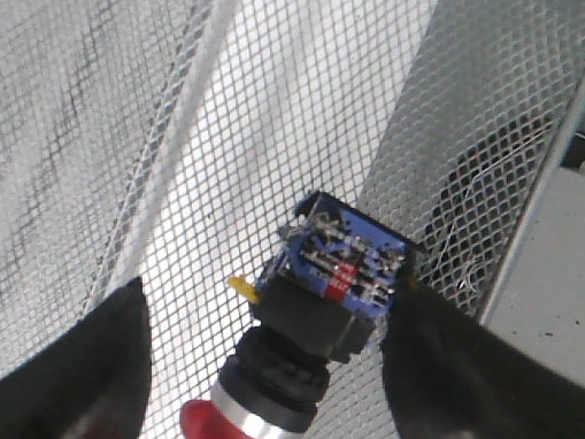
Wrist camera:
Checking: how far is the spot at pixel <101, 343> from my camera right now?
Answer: 8.9 centimeters
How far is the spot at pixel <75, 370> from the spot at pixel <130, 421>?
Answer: 1.6 centimeters
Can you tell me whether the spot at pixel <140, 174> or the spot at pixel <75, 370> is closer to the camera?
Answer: The spot at pixel <75, 370>
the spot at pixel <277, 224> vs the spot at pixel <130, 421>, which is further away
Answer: The spot at pixel <277, 224>
